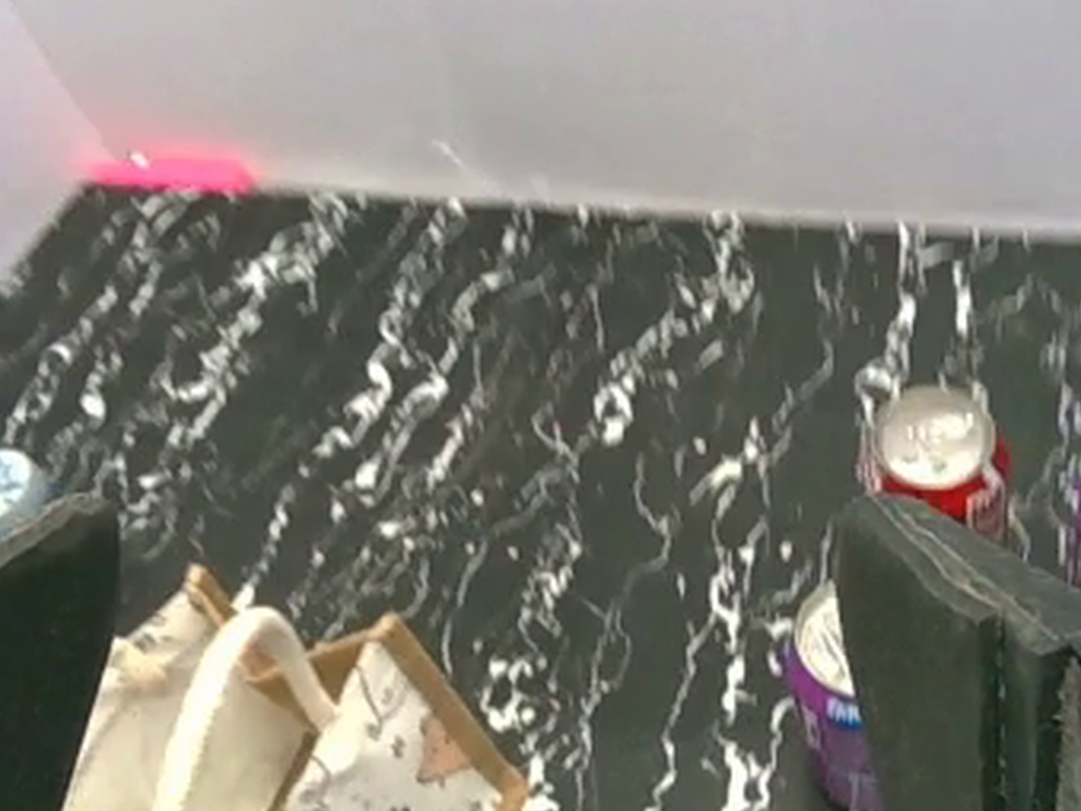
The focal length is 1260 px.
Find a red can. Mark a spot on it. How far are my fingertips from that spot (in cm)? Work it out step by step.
Where the fingertips would meet: pixel (481, 515), depth ~ 14.9 cm
Red can: pixel (933, 443), depth ~ 55.5 cm
Forward = object depth - fingertip depth = 55.5 - 14.9 = 40.6 cm
Right of the fingertips ~ 17.9 cm
Down from the fingertips ~ 1.4 cm
Straight-line distance = sqrt(forward**2 + right**2 + down**2) = sqrt(40.6**2 + 17.9**2 + 1.4**2) = 44.4 cm
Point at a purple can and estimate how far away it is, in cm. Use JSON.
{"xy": [818, 672], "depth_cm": 49.9}
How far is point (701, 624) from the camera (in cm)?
65.7
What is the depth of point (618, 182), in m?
0.904
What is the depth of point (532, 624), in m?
0.683
